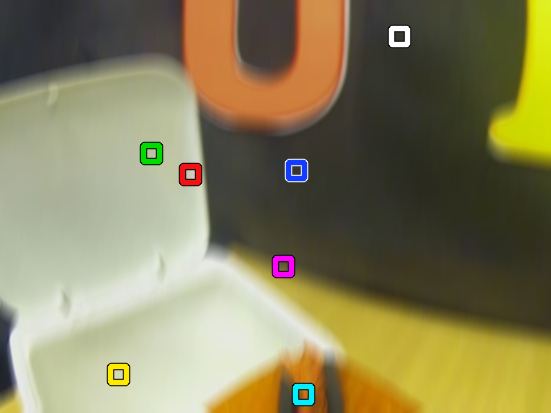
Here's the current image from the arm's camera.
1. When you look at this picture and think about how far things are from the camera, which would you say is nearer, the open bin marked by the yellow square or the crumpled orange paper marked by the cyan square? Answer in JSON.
{"answer": "crumpled orange paper"}
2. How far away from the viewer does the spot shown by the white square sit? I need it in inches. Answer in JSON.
{"answer_in": 15.0}
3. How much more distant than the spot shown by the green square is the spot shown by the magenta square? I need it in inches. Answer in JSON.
{"answer_in": 18.0}
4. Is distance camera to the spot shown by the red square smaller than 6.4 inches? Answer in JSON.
{"answer": false}
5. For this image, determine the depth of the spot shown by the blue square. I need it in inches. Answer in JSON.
{"answer_in": 21.4}
